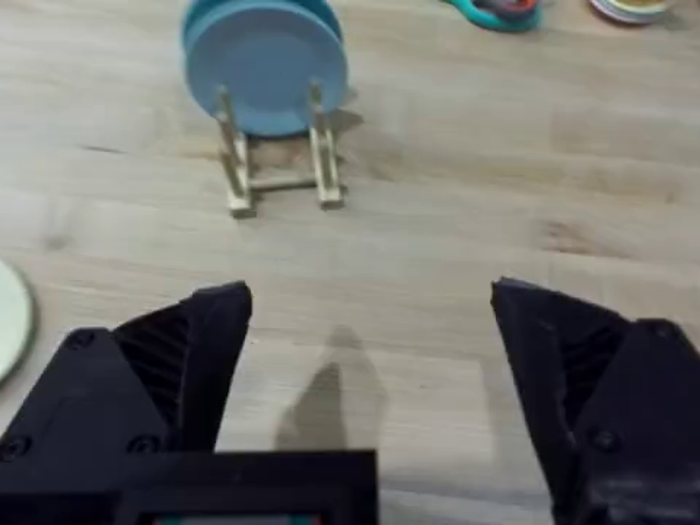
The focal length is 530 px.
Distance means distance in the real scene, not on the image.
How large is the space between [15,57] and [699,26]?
2.041 feet

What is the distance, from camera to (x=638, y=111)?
1.490 feet

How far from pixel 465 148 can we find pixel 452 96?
0.05 meters

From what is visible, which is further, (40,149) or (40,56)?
(40,56)

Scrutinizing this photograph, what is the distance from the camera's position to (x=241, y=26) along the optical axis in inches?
13.42

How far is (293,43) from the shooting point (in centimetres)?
35.6

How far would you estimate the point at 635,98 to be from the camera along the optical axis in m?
0.46

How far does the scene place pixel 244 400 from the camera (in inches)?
14.22

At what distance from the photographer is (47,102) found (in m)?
0.45

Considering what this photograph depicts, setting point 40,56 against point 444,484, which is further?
point 40,56

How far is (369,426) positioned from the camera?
0.36 meters

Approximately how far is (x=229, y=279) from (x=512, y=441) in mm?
226

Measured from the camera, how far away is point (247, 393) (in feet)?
1.19

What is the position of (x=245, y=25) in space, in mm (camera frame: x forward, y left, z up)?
(340, 66, 151)

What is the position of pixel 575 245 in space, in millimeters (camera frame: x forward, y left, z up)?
(405, -173, 13)

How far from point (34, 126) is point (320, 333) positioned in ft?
0.95

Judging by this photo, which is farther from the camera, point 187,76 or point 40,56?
point 40,56
